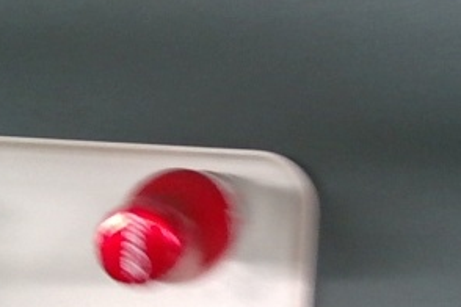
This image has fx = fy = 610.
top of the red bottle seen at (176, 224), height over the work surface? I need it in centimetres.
15.1 cm
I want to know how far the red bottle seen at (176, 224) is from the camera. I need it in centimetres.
23.9 cm
